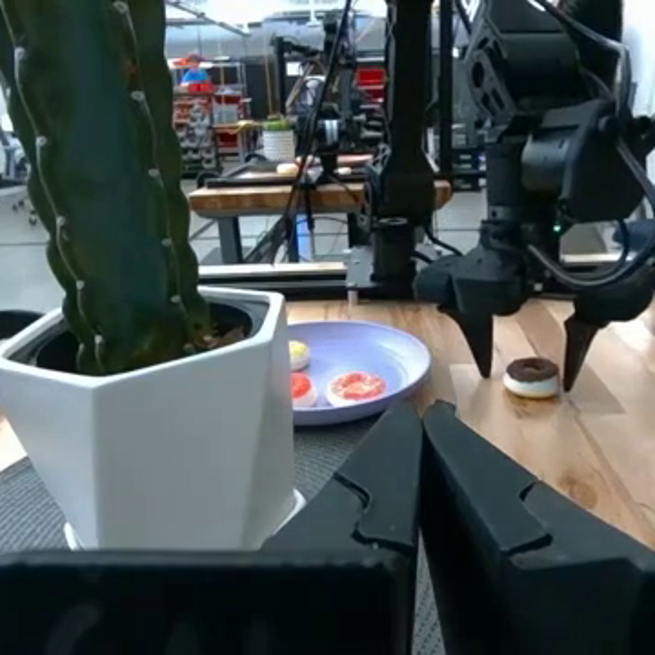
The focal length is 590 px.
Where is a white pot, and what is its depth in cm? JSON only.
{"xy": [159, 444], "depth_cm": 25.1}
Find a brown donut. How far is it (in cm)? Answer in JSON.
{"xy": [535, 370], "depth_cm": 50.2}
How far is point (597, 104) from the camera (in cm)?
36.3
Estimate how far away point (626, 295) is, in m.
0.42
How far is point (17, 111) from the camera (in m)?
0.23
